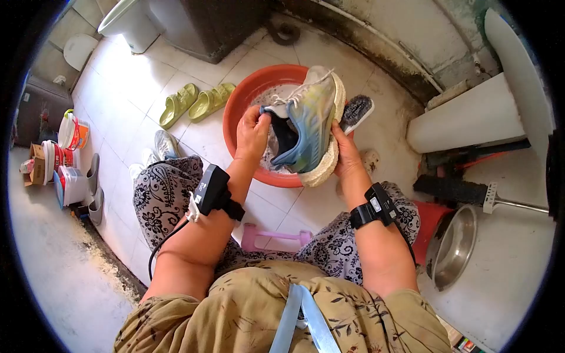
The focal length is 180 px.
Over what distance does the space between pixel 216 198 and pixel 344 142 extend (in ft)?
0.847

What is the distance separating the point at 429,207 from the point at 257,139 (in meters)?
1.061

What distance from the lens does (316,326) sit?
151 mm

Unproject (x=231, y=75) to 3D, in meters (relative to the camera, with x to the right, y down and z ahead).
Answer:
(-0.259, -0.483, 0.748)

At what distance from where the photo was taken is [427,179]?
2.679 ft

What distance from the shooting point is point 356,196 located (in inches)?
12.61

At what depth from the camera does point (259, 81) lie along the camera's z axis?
590 millimetres

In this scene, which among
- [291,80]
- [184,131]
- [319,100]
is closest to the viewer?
[319,100]

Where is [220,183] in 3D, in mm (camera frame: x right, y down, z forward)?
(-94, 12, 250)

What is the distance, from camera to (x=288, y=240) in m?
0.669

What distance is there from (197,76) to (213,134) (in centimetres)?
32.7

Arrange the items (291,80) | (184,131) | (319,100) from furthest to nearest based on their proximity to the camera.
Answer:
(184,131), (291,80), (319,100)

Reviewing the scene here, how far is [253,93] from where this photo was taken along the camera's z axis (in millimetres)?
635

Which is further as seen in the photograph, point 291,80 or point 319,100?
point 291,80

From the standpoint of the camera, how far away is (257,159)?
309 mm

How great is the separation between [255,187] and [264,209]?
0.105 m

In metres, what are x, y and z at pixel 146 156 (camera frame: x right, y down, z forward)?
(-0.656, -0.091, 0.664)

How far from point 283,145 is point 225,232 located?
0.690ft

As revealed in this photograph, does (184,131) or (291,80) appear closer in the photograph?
(291,80)

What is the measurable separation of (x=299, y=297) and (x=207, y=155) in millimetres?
705

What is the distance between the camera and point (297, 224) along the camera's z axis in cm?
76.9

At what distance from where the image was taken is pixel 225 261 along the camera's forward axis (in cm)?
31.8
